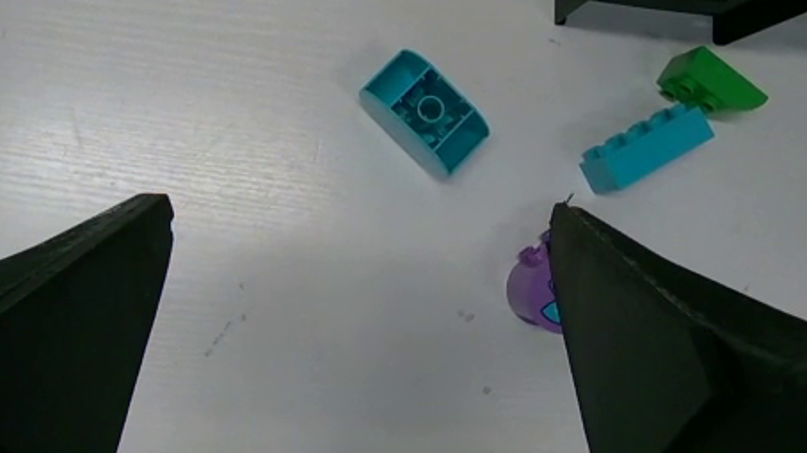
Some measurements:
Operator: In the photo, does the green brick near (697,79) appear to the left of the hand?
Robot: No.
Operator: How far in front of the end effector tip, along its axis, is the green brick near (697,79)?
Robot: Approx. 18.3 cm.
